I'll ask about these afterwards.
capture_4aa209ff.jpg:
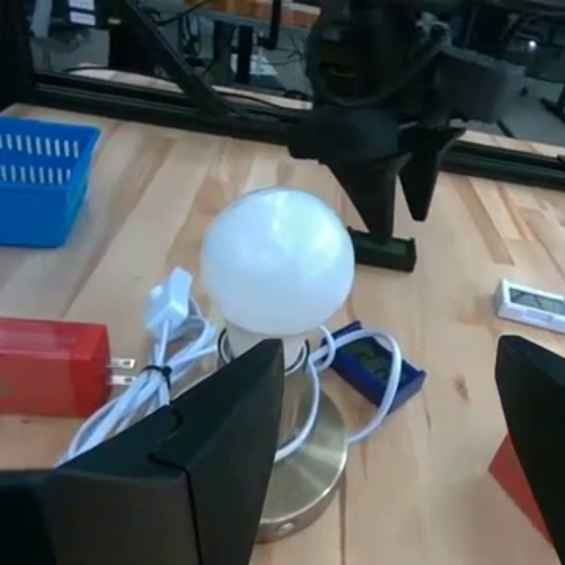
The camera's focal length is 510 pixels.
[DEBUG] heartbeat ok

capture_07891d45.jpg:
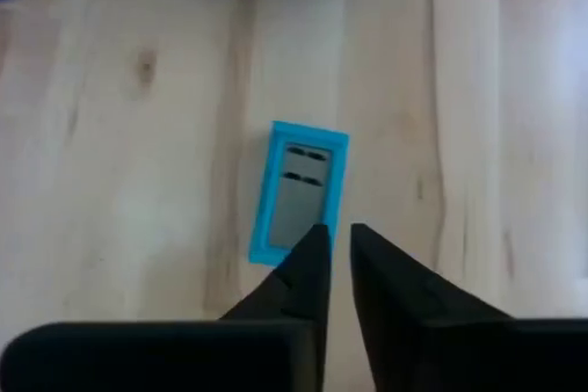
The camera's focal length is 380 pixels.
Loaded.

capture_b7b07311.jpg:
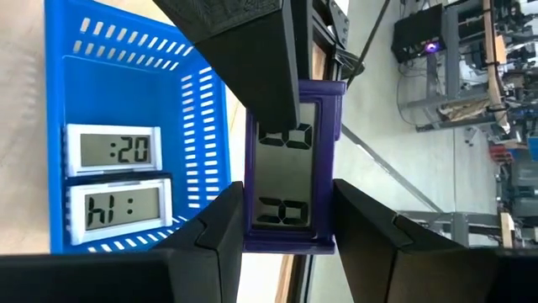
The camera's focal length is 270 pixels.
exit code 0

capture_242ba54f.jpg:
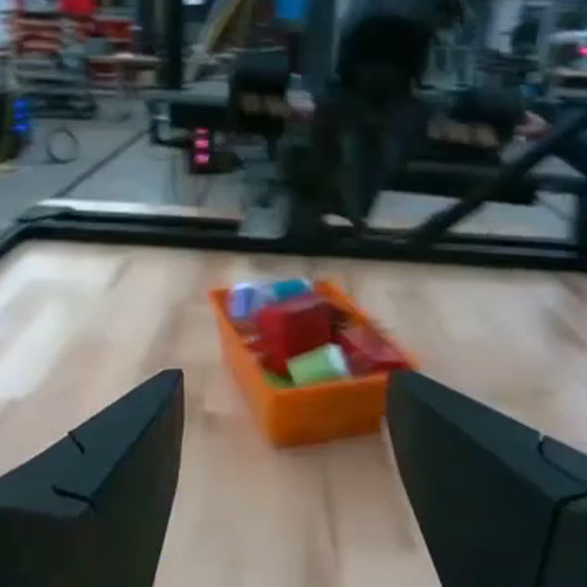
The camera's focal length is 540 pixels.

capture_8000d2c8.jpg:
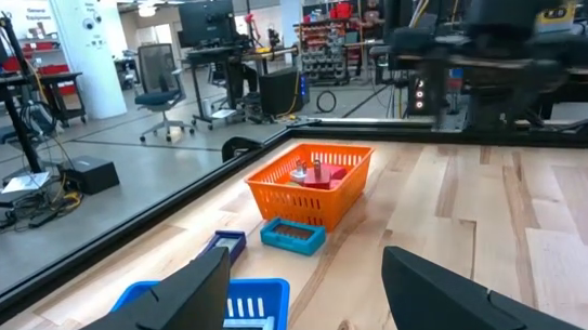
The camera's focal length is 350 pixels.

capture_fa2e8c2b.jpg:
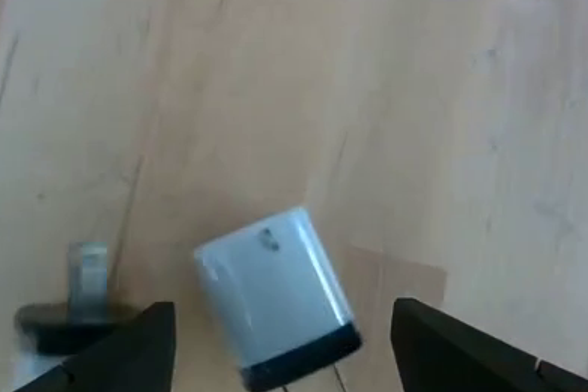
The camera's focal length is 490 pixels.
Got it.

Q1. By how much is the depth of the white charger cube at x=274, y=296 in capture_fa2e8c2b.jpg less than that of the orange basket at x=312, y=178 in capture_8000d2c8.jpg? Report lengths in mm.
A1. 322mm.

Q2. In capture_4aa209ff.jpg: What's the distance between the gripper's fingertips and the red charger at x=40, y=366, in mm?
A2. 212mm.

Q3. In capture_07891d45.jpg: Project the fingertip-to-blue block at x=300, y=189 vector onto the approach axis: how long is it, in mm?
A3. 61mm.

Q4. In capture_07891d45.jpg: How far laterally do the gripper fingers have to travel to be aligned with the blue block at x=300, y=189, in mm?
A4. 16mm left.

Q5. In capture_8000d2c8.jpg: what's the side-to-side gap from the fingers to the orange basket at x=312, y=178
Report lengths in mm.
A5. 33mm right.

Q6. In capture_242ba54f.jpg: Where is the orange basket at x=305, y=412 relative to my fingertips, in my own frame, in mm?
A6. 32mm right; 139mm down; 210mm forward.

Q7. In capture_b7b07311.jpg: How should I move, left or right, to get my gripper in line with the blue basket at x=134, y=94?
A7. Left.

